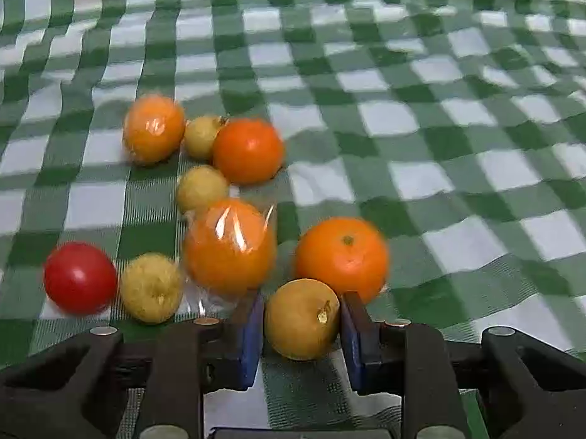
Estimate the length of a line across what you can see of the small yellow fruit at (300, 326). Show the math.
Real size ~ 2.5 cm
Opposite edges: (299, 361), (303, 279)
Size in pixels = sqrt((303 - 299)**2 + (361 - 279)**2) = 82 px
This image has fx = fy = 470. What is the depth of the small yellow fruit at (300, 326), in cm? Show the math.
Depth = focal length * real size / size in pixels = 470 * 2.5 / 82 = 14.3 cm
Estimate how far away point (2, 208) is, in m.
0.224
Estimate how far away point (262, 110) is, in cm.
29.9
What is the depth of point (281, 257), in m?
0.208
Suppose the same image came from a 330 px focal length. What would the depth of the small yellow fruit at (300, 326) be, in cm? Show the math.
Depth = focal length * real size / size in pixels = 330 * 2.5 / 82 = 10.1 cm
